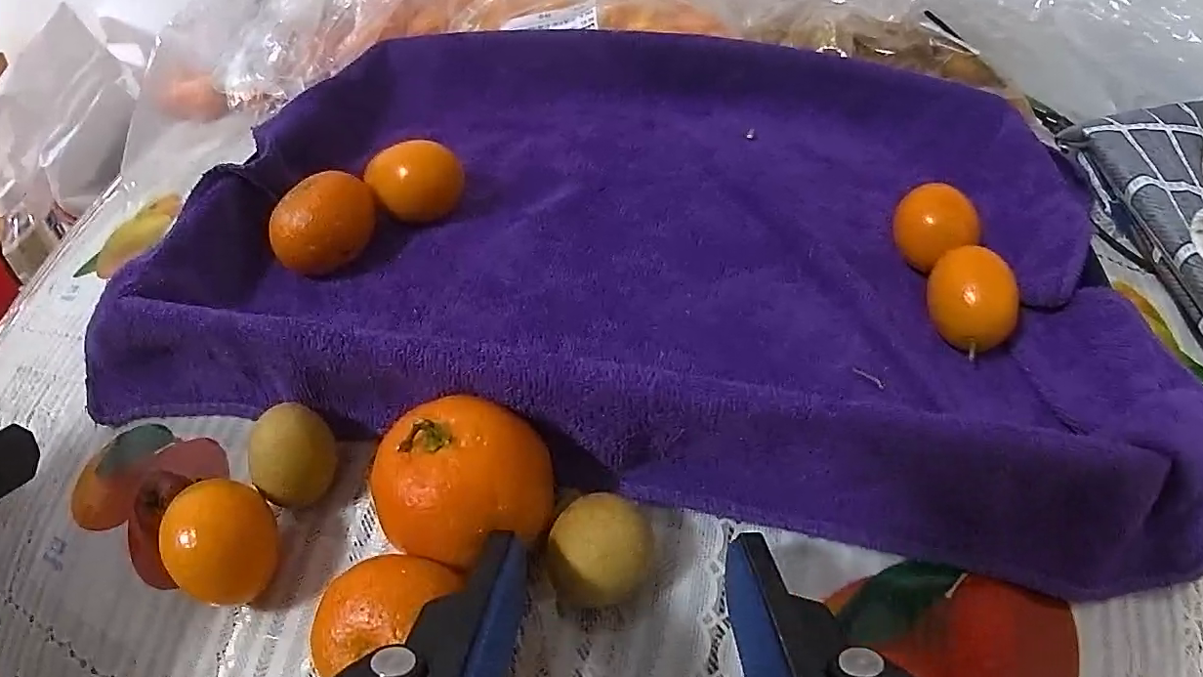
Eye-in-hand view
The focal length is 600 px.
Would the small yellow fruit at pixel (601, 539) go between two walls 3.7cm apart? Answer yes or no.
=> yes
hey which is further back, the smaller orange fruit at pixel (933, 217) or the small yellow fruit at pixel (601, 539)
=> the smaller orange fruit
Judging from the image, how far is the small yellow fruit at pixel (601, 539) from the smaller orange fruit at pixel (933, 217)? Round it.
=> Somewhere around 15cm.
